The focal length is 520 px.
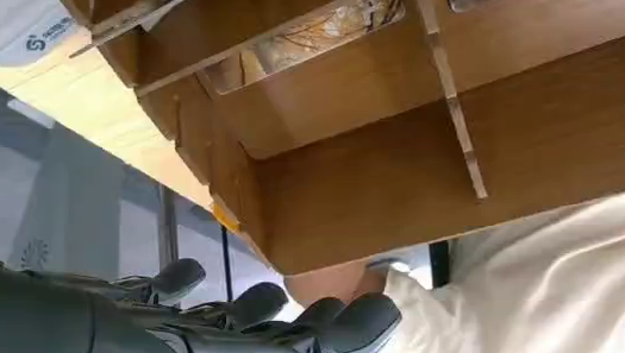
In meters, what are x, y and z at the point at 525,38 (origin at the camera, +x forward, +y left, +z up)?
(0.219, -0.084, 0.055)

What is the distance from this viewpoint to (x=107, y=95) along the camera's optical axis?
31.5 centimetres

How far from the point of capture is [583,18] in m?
0.215

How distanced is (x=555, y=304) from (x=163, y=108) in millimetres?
660

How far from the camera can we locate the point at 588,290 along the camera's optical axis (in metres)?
0.703

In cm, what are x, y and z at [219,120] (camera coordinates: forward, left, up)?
(23.2, 4.3, 2.5)

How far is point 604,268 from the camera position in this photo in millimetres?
710

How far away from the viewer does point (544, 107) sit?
8.81 inches

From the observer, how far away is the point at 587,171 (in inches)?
8.22

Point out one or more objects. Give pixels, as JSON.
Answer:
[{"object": "box", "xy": [477, 138]}]

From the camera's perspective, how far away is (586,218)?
2.359 ft

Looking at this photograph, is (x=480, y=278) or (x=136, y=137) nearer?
(x=136, y=137)

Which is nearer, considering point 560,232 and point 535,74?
point 535,74

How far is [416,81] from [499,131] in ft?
0.132

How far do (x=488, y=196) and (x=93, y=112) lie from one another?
246mm

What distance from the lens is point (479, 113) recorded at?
232mm

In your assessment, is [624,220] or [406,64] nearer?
[406,64]

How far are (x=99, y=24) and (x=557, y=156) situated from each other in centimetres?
17.7
